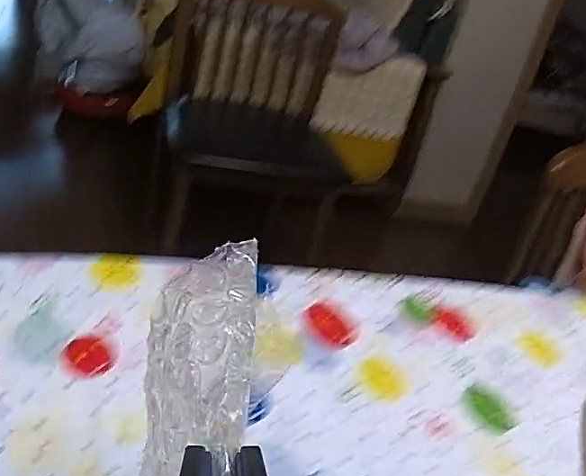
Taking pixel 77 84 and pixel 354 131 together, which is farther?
pixel 77 84

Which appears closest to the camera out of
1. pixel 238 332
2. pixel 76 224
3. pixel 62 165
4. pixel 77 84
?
pixel 238 332

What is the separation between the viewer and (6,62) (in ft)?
8.800

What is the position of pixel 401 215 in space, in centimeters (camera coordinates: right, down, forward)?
(37.1, -7.9, 229.4)

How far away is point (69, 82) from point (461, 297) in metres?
2.020

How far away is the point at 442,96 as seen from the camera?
216.6cm

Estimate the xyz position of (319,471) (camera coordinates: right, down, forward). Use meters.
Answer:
(0.018, 0.146, 0.405)

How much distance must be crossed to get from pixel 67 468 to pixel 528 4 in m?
2.134

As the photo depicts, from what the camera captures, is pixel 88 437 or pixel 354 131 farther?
pixel 354 131

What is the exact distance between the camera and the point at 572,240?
4.042ft

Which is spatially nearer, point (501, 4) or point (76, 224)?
point (76, 224)

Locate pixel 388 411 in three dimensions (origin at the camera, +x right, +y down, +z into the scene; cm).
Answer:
(7.0, 12.3, 47.0)

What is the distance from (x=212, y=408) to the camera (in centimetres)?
13.1

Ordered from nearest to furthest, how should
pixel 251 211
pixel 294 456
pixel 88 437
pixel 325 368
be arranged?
pixel 88 437 < pixel 294 456 < pixel 325 368 < pixel 251 211

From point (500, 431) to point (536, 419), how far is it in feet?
0.143

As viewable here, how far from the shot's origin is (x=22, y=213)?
1.782m

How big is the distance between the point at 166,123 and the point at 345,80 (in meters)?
0.562

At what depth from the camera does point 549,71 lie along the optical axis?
3.366 meters

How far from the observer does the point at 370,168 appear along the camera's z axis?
2064 millimetres

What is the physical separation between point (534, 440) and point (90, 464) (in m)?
0.332

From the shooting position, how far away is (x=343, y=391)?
0.476 meters

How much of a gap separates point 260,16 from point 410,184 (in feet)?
2.769

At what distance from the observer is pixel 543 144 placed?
3.364 m
